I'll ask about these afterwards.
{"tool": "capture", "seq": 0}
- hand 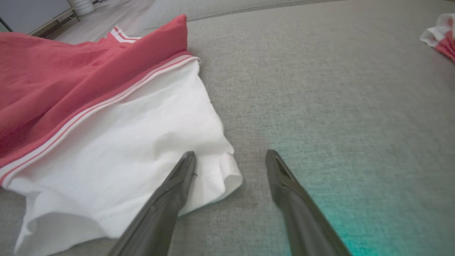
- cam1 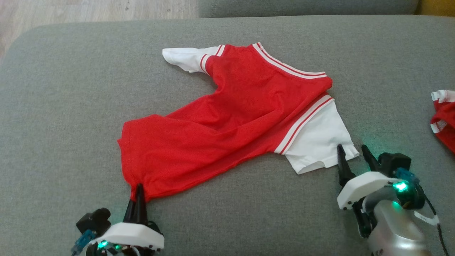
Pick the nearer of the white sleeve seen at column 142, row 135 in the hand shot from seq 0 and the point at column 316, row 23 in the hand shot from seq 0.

The white sleeve seen at column 142, row 135 in the hand shot from seq 0.

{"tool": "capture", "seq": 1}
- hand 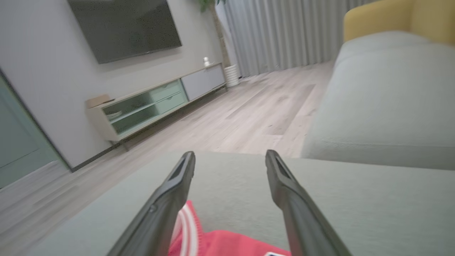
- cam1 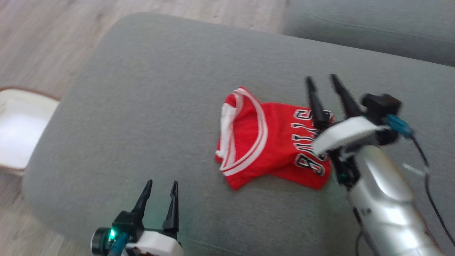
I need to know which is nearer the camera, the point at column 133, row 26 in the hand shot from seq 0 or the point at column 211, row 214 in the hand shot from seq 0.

The point at column 211, row 214 in the hand shot from seq 0.

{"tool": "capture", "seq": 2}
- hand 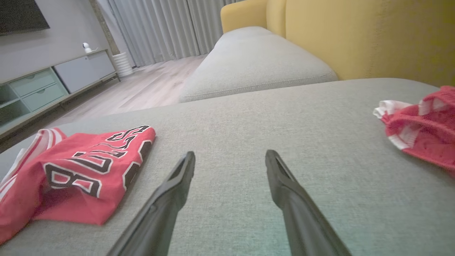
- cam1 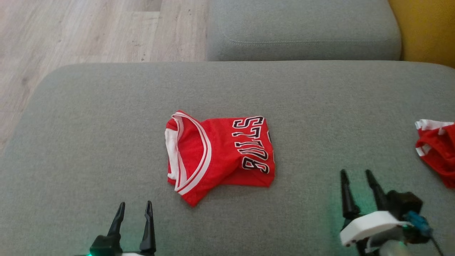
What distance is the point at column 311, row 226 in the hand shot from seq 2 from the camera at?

About 6.2 centimeters.

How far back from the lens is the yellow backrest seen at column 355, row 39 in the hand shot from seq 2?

About 47.8 centimeters.

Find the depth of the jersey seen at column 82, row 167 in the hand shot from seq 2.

About 18.2 centimeters.

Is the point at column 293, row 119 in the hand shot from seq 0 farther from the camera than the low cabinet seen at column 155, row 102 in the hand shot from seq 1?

No.

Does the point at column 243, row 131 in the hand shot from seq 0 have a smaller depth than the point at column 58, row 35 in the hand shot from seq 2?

Yes.

